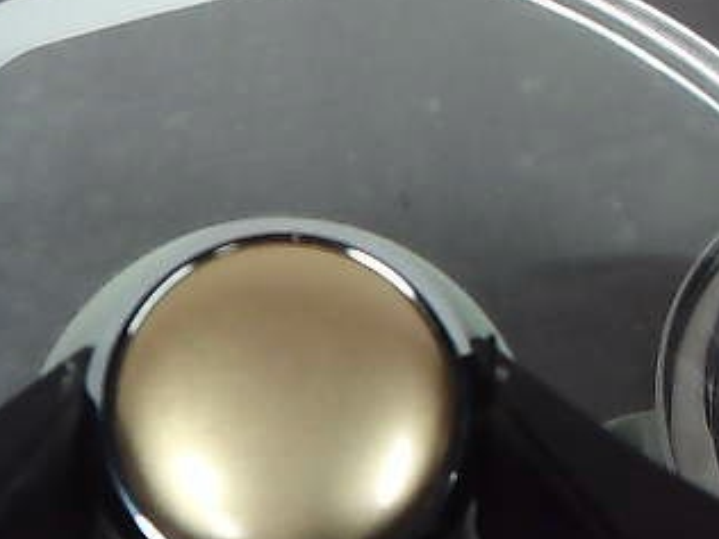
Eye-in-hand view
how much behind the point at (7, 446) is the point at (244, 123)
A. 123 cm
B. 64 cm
B.

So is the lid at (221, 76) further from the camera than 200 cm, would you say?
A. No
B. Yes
A.

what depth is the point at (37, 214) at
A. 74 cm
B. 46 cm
A.

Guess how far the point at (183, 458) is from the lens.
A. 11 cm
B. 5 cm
A.

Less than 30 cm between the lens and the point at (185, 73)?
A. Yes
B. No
B.

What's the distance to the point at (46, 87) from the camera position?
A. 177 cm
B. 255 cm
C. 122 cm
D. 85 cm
D.

